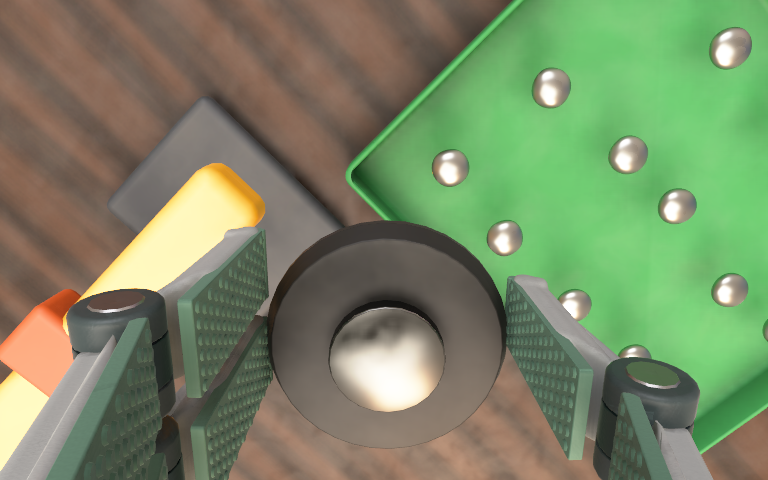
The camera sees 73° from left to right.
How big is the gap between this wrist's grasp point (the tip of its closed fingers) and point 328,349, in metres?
0.024

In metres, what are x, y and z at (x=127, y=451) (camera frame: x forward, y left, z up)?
(0.086, 0.043, -0.035)

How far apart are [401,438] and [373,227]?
81 mm

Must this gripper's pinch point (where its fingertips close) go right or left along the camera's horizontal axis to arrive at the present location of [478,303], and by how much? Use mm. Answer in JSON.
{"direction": "right", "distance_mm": 32}

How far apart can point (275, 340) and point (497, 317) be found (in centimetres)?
7.9

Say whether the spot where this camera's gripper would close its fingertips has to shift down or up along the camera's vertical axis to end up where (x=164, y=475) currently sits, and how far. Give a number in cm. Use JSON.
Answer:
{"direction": "down", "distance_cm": 2.2}

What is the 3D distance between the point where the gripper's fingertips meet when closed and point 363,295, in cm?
1.5

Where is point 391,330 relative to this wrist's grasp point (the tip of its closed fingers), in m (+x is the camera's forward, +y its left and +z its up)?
(-0.001, -0.001, 0.001)

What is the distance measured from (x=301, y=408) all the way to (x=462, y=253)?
0.082 meters

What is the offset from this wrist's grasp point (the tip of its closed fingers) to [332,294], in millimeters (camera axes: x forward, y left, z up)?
(5, 19, 12)

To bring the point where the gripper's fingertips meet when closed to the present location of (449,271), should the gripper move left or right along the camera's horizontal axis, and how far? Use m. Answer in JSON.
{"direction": "right", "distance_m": 0.021}

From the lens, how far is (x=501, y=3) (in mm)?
366

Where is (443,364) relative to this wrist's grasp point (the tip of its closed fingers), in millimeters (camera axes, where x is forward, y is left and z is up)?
(4, -19, -12)

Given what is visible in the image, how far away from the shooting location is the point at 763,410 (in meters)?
0.454

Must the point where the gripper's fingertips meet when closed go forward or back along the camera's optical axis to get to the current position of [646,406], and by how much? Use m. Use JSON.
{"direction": "back", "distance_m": 0.060}

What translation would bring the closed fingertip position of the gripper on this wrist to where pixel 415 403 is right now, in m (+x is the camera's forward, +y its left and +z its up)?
(0.008, -0.010, -0.027)

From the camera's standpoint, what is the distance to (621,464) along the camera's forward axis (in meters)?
0.108

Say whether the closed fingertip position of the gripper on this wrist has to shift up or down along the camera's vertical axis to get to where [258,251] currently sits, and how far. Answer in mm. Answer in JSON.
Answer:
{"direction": "up", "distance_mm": 27}

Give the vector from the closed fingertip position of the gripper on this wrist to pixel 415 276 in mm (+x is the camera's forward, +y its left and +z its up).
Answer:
(3, -10, 18)

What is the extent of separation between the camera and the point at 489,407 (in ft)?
1.494
